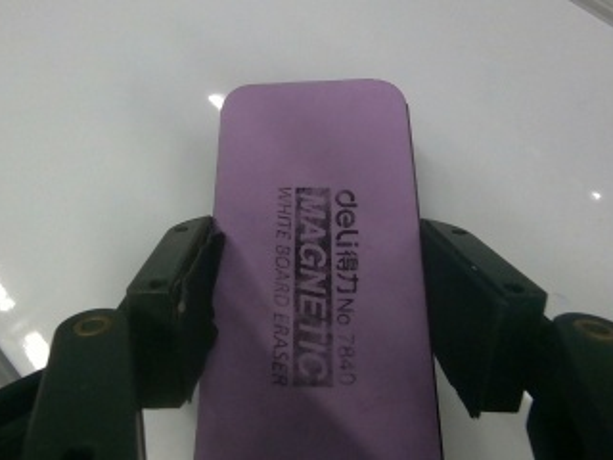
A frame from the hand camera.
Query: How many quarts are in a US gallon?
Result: There are 4 quarts in a US gallon.
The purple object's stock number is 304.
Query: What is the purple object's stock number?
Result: The purple object's stock number is 304.
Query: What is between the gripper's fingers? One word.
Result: Eraser
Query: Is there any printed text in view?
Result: Yes, there is.
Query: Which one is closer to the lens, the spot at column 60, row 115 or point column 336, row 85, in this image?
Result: Going with point column 336, row 85.
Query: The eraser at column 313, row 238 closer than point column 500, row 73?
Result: yep
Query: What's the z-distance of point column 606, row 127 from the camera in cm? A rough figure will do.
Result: About 15 cm.
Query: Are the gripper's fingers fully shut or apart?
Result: The gripper's fingers are apart.
